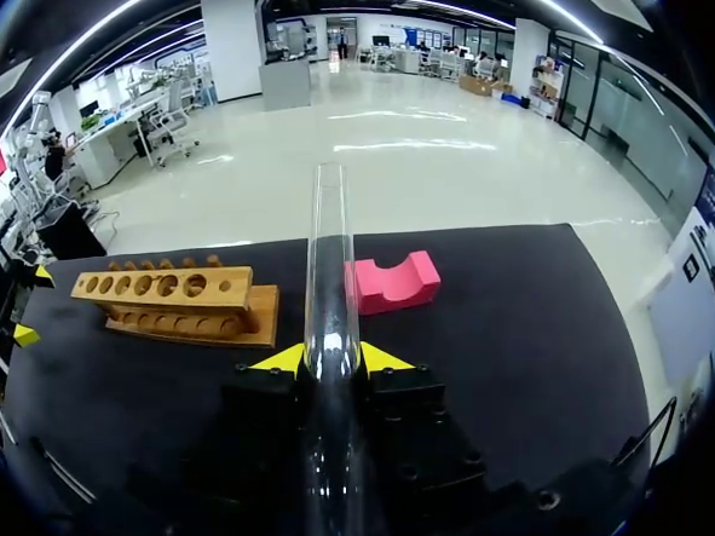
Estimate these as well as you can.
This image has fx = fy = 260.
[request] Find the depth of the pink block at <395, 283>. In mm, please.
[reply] About 250 mm.
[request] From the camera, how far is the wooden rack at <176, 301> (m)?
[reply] About 0.159 m.
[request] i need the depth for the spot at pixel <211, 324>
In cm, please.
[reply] About 22.4 cm.
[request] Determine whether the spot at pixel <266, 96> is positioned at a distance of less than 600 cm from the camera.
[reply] Yes.
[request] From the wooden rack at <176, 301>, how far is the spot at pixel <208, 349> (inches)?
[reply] About 3.3 in.
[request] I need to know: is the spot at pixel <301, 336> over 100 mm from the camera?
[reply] Yes.
